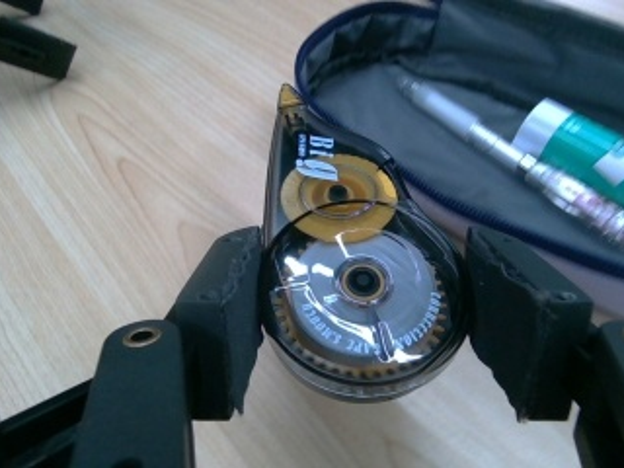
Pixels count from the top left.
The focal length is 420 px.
How far back from the lens is the spot at pixel (506, 94)? Answer in a sentence.
The photo places the spot at pixel (506, 94) at a depth of 223 millimeters.
Depth estimate for the spot at pixel (548, 404), please. Answer in a sentence.
The distance between the lens and the spot at pixel (548, 404) is 74 millimeters.
Does the spot at pixel (207, 359) or the spot at pixel (61, 51) sit farther from the camera? Answer in a sentence.
Of the spot at pixel (207, 359) and the spot at pixel (61, 51), the camera is farther from the spot at pixel (61, 51).
How far from the camera would you say the spot at pixel (414, 289) is? Answer in a sentence.
The spot at pixel (414, 289) lies at roughly 92 millimeters from the camera.
Less than 81 millimeters from the camera: is that where the spot at pixel (545, 211) is? Yes or no?
no
Find the depth of the spot at pixel (133, 361). Answer in a sentence.
Looking through the camera, the spot at pixel (133, 361) is about 63 millimeters away.
What's the length of the vector from the spot at pixel (548, 404) to the spot at pixel (414, 289)? Answer in a sentence.
The estimated distance from the spot at pixel (414, 289) to the spot at pixel (548, 404) is 33 millimeters.
Give the 3D distance separating the spot at pixel (207, 359) and the spot at pixel (61, 51). Answer in a sentence.
The segment joining the spot at pixel (207, 359) and the spot at pixel (61, 51) has a length of 257 millimeters.
